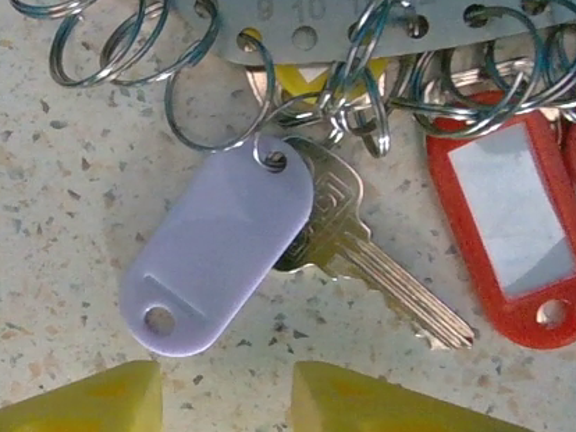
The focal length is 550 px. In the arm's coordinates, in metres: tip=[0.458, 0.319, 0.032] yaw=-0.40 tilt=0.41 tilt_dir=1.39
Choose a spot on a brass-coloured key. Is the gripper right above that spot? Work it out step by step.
Brass-coloured key: at (369, 263)
Where the gripper would land: (233, 352)
Gap right in the picture ≈ 0.026 m
Gap up in the picture ≈ 0.019 m
Picture right, in the arm's axes = (cos(yaw), sin(yaw)) = (cos(-0.40), sin(-0.40)) = (0.921, -0.389)
Picture up, in the arm's axes = (-sin(yaw), cos(yaw)) = (0.389, 0.921)
Move = gap right * picture right + gap up * picture up = 0.026 * (0.921, -0.389) + 0.019 * (0.389, 0.921) = (0.031, 0.007) m
Goal = tip + move = (0.458, 0.319) + (0.031, 0.007) = (0.489, 0.326) m
Distance to move = sqrt(0.031^2 + 0.007^2) = 0.032 m
Lined up (within 0.02 m)? 0.032 >= 0.02, so no
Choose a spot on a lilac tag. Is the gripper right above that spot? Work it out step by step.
Lilac tag: at (216, 249)
Where the gripper would land: (233, 352)
Gap right in the picture ≈ -0.004 m
Gap up in the picture ≈ 0.021 m
Picture right, in the arm's axes = (cos(yaw), sin(yaw)) = (cos(-0.40), sin(-0.40)) = (0.921, -0.389)
Picture up, in the arm's axes = (-sin(yaw), cos(yaw)) = (0.389, 0.921)
Move = gap right * picture right + gap up * picture up = -0.004 * (0.921, -0.389) + 0.021 * (0.389, 0.921) = (0.004, 0.021) m
Goal = tip + move = (0.458, 0.319) + (0.004, 0.021) = (0.462, 0.340) m
Distance to move = sqrt(0.004^2 + 0.021^2) = 0.021 m
Lined up (within 0.02 m)? 0.021 >= 0.02, so no
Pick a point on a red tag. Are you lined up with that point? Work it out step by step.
Red tag: at (515, 221)
Where the gripper would land: (233, 352)
Gap right in the picture ≈ 0.051 m
Gap up in the picture ≈ 0.027 m
Picture right, in the arm's axes = (cos(yaw), sin(yaw)) = (cos(-0.40), sin(-0.40)) = (0.921, -0.389)
Picture up, in the arm's axes = (-sin(yaw), cos(yaw)) = (0.389, 0.921)
Move = gap right * picture right + gap up * picture up = 0.051 * (0.921, -0.389) + 0.027 * (0.389, 0.921) = (0.057, 0.005) m
Goal = tip + move = (0.458, 0.319) + (0.057, 0.005) = (0.515, 0.324) m
Distance to move = sqrt(0.057^2 + 0.005^2) = 0.057 m
Lined up (within 0.02 m)? 0.057 >= 0.02, so no
